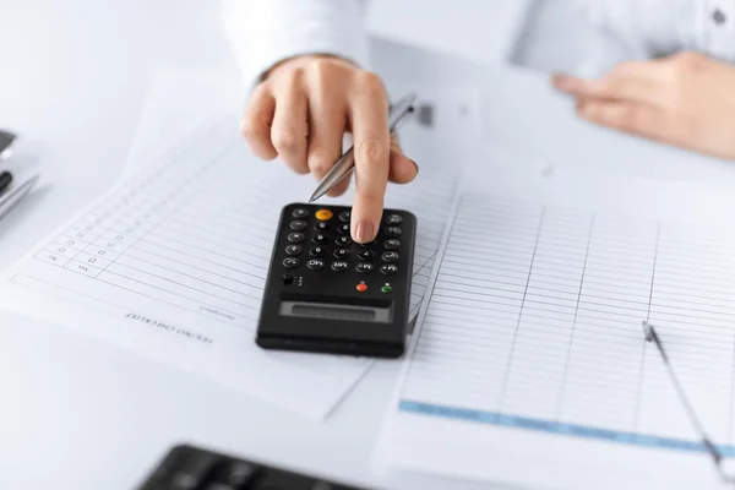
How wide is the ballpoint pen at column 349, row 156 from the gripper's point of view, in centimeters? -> 1.2
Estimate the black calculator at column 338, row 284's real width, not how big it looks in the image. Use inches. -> 3.7
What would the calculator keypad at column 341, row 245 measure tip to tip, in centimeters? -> 6.5
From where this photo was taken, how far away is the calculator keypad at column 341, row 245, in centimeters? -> 69.1
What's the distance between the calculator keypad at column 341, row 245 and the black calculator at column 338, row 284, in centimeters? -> 3.4
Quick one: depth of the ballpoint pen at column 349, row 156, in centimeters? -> 73.4
